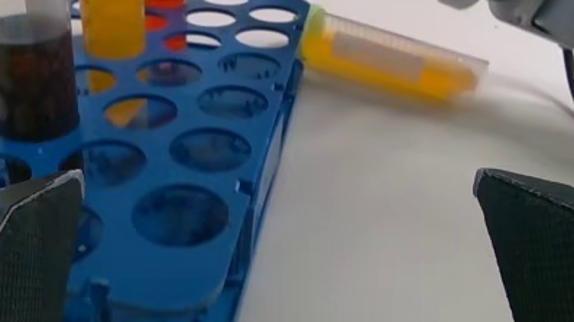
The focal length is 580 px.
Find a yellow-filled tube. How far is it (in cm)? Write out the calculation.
Pixel: (354, 52)
Edge pixels: (382, 89), (400, 36)
Size in pixels = √((400 − 382)² + (89 − 36)²) = 56 px
Real size ≈ 3.3 cm
Distance = focal length × real size / size in pixels = 580 × 3.3 / 56 = 34.2 cm
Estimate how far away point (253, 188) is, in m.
0.186
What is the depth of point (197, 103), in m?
0.228
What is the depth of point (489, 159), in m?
0.280
